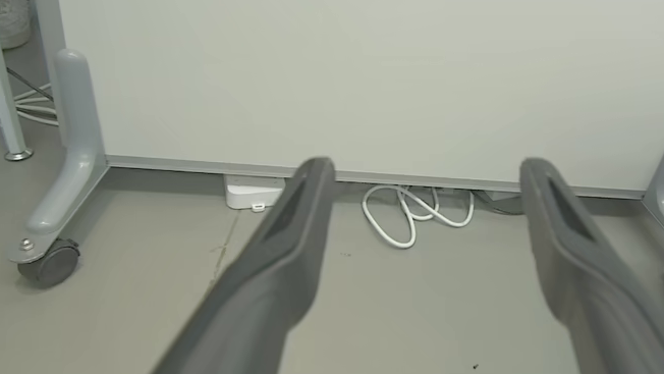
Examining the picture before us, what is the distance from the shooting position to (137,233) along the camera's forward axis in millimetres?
810

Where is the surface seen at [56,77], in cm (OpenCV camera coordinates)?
(-36.4, -14.9, 74.3)

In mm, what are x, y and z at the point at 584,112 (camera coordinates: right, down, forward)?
(403, -117, 733)

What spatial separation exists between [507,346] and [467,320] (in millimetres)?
64

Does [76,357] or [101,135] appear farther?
[101,135]

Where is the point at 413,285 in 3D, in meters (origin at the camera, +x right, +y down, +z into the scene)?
(0.122, 0.146, 0.742)

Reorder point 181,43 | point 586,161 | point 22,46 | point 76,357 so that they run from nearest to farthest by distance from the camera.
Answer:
point 76,357, point 181,43, point 586,161, point 22,46

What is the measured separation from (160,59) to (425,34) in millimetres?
364

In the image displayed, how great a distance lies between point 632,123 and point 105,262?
823 mm

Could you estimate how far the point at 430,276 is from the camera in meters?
0.76

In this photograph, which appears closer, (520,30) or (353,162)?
(520,30)

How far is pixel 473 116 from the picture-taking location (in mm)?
750

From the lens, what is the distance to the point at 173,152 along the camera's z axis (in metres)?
0.82

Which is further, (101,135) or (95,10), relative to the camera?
(101,135)

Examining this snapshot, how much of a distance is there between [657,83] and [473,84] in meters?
0.30

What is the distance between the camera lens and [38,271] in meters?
0.70

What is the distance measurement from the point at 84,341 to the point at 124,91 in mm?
329

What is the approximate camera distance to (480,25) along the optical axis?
2.168 ft

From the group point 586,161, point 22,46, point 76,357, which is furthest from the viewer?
point 22,46

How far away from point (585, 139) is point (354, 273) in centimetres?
43.5

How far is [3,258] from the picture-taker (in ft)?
2.51

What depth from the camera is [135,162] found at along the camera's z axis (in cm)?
83.3

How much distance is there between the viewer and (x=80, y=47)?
0.72 m
